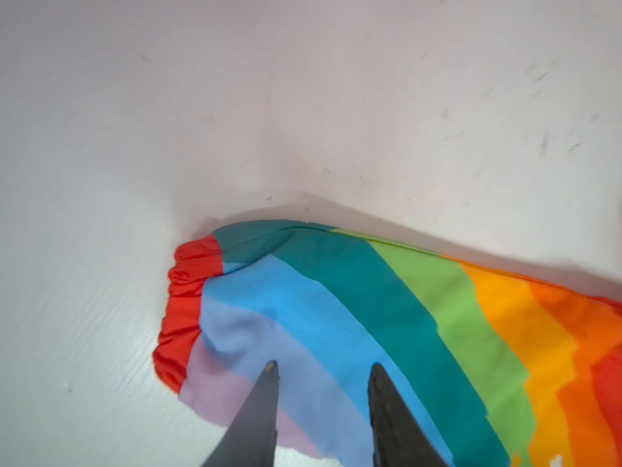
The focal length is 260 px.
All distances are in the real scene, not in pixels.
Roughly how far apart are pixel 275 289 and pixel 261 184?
5.7 centimetres

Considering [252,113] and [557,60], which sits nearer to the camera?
[252,113]

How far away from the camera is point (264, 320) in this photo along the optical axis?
14.8 centimetres

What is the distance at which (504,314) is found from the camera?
0.176 meters

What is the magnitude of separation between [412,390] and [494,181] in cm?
14.5

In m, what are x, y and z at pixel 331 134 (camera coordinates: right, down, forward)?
(0.013, -0.057, 0.159)

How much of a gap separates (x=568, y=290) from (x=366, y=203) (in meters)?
0.162

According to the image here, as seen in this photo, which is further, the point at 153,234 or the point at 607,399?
the point at 607,399

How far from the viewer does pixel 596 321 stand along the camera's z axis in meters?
0.178

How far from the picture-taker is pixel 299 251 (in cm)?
14.6

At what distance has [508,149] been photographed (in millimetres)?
181

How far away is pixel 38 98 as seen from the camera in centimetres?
13.4

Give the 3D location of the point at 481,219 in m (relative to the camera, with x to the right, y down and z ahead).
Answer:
(0.121, -0.009, 0.181)

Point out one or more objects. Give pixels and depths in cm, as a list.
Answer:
- rainbow sleeve [310,308]: 15.0 cm
- red cuff [180,323]: 14.6 cm

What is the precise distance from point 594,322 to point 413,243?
14.3 cm

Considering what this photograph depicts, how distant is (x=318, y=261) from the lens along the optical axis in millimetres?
149

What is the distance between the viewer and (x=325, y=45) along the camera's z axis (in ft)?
0.511
